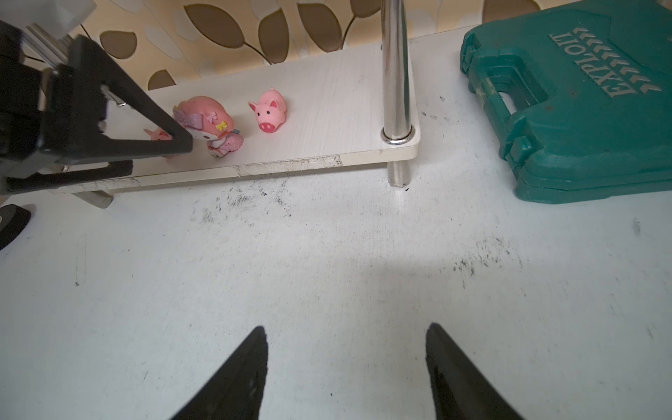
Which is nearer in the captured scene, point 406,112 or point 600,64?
point 406,112

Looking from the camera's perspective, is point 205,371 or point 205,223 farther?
point 205,223

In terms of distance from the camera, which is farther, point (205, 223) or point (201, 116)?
point (205, 223)

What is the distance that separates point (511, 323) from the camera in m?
0.181

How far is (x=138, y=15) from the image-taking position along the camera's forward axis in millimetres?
469

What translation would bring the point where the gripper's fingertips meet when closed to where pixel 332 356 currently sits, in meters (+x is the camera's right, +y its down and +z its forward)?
(-0.008, 0.066, 0.101)

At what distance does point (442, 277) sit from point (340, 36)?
0.466 meters

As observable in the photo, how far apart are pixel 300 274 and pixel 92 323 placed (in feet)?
0.837

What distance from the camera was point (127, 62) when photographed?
1.777 ft

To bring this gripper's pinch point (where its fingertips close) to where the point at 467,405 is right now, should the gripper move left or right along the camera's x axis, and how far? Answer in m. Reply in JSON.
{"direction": "right", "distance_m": 0.034}

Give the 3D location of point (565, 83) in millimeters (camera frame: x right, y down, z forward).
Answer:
(206, -105, 216)

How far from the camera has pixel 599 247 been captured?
0.195 meters

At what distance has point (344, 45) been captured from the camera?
48.2cm

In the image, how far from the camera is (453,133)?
0.300 metres

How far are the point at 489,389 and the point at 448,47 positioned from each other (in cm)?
48.2

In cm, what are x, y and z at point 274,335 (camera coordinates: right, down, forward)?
(-6.2, 11.2, 21.7)

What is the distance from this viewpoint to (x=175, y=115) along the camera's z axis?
0.241m

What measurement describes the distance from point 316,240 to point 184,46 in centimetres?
53.1

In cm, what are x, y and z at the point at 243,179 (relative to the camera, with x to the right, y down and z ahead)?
(-14.6, -3.8, 35.0)

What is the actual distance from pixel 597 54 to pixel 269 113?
0.332 metres

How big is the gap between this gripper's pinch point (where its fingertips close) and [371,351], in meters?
0.116

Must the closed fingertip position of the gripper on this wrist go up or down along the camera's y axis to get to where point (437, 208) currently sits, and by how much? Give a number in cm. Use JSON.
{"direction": "up", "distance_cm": 4.9}

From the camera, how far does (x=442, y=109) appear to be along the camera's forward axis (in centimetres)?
32.8

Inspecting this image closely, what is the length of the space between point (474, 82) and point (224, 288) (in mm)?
373

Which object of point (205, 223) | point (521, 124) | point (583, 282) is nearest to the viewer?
point (583, 282)

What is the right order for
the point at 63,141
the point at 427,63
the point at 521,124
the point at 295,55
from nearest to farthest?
the point at 63,141 < the point at 521,124 < the point at 427,63 < the point at 295,55

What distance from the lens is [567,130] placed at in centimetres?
19.1
